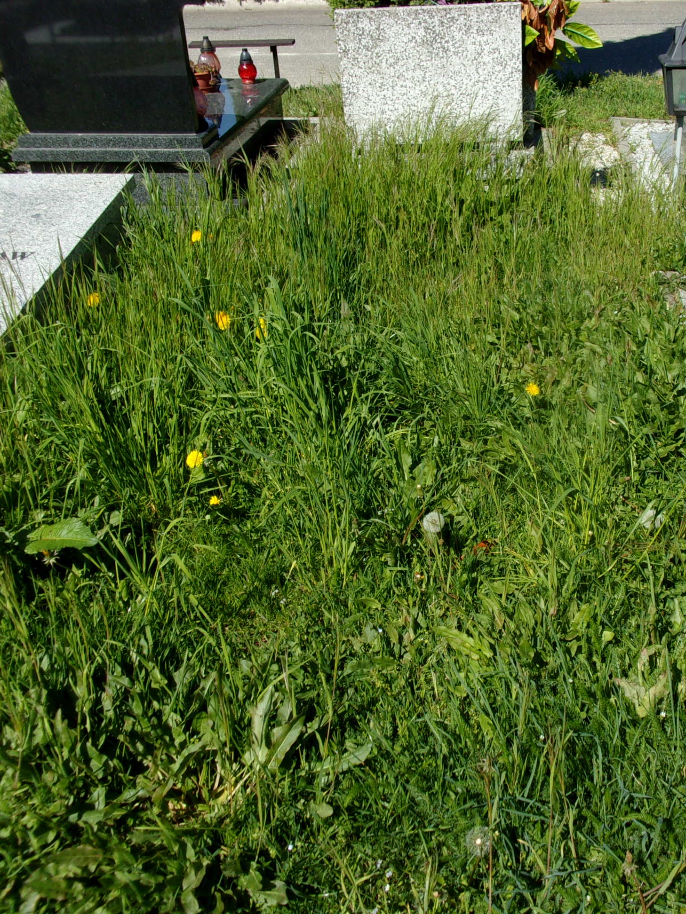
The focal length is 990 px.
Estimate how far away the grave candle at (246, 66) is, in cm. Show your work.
Edge pixels: (245, 47), (245, 84)
Physical size ≈ 22.6 cm
Size in pixels = 84 − 47 = 37 px
Depth = focal length × physical size ÷ size in pixels = 990 × 22.6 ÷ 37 = 604.7 cm
